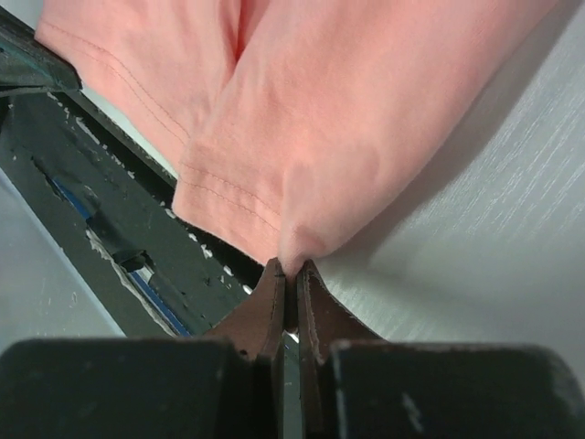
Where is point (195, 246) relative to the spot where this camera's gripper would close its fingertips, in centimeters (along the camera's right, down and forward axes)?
(-5.1, -0.4, 5.6)

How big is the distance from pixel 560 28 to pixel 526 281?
6.3 cm

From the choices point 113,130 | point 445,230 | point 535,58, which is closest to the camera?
point 535,58

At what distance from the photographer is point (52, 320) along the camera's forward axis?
14.85 inches

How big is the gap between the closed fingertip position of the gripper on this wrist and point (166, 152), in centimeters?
8.6

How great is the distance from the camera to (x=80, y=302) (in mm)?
320

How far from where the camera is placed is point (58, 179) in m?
0.298

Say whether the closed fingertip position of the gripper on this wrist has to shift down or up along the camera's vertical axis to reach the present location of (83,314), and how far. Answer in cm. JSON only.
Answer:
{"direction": "down", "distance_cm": 5.9}

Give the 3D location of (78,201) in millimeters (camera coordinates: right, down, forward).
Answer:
(-154, -13, 284)

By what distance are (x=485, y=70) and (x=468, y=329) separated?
2.97 inches

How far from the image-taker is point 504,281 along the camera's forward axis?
110 millimetres

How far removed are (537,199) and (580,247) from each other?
0.050 feet

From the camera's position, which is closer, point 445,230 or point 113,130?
point 445,230

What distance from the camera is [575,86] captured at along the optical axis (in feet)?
0.298

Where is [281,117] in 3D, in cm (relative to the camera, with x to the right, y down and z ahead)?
(-0.4, -3.5, 13.6)

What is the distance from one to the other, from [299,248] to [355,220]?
20mm

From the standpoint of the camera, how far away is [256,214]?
152 mm

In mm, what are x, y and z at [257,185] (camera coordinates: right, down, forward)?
(-13, -13, 150)

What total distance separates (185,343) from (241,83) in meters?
0.122

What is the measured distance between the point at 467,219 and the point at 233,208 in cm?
8.6

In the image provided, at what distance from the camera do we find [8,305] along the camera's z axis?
46.8cm

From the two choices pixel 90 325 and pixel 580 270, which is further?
pixel 90 325

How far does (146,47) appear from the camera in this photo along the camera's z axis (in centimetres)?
18.0

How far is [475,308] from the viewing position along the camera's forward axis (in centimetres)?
11.8

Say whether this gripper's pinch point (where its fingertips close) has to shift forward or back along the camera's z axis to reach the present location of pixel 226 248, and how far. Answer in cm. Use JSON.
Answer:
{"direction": "forward", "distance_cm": 4.3}

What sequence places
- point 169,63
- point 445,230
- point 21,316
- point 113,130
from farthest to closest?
1. point 21,316
2. point 113,130
3. point 169,63
4. point 445,230

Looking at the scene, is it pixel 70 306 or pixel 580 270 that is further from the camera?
pixel 70 306
